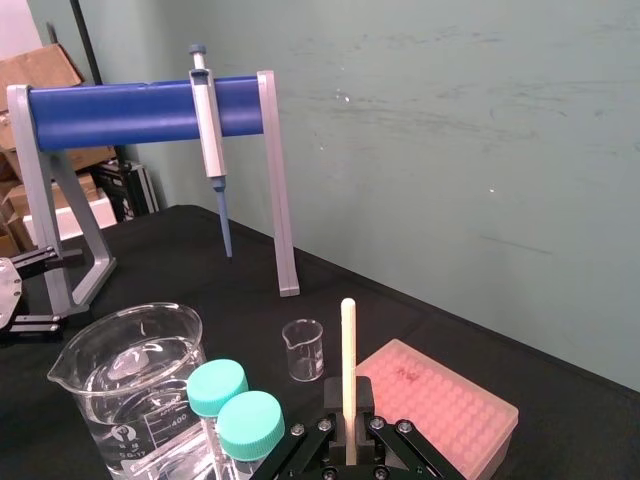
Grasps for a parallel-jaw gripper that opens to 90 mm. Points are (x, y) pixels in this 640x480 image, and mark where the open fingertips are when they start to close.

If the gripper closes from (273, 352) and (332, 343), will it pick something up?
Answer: Yes

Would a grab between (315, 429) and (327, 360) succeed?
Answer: No

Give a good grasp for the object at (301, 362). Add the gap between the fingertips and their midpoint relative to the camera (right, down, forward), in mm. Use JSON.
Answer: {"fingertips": [[274, 358], [334, 351]], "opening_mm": 60, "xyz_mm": [-19, 109, 395]}

